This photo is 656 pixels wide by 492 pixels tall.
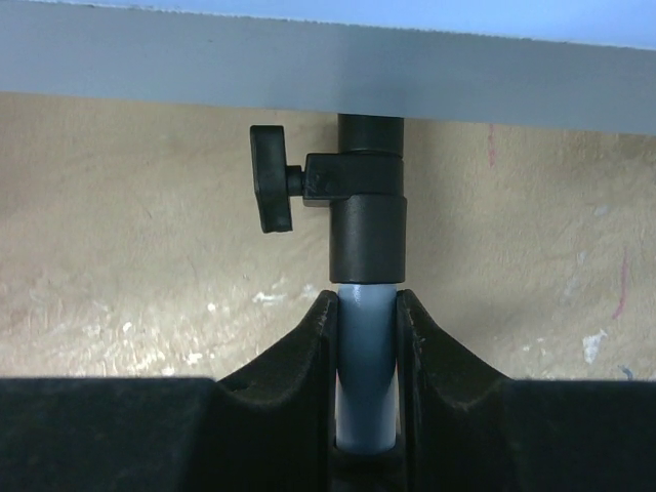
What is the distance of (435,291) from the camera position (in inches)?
6.57

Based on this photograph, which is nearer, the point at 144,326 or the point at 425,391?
the point at 425,391

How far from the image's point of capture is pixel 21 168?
19.0 cm

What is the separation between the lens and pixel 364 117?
0.430 feet

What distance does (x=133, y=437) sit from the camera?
0.108ft

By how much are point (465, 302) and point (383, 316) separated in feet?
0.167

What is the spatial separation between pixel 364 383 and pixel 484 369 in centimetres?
5.3

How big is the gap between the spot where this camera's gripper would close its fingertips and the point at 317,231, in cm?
3.8

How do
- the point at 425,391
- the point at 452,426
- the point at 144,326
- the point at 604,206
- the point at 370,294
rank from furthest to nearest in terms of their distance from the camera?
the point at 144,326 > the point at 604,206 > the point at 370,294 > the point at 425,391 > the point at 452,426

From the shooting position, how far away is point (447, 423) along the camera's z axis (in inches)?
2.16

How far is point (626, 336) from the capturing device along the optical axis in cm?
15.6

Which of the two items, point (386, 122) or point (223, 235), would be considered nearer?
point (386, 122)

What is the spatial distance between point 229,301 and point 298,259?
32mm

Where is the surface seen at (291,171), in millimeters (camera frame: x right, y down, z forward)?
(-11, -22, 137)

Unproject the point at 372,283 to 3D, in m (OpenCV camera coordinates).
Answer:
(0.013, 0.011, 0.129)

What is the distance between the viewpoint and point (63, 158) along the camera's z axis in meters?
0.187

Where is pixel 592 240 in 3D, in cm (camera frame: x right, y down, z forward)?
(9.9, -0.2, 15.8)

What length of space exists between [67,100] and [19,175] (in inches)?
1.40

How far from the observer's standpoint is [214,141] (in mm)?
178

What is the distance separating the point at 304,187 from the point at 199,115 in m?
0.071

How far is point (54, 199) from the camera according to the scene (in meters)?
0.188

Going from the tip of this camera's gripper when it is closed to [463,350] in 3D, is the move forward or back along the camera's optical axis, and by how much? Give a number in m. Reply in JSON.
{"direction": "back", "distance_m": 0.058}

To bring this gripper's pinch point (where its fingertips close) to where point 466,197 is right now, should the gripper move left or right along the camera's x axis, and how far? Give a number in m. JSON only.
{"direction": "right", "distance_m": 0.039}

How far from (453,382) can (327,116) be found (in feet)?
0.405

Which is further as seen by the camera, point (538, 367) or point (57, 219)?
point (57, 219)

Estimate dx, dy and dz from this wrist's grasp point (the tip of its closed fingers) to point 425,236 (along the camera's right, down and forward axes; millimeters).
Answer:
(24, -21, 18)

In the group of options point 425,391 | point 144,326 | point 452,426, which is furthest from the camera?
point 144,326
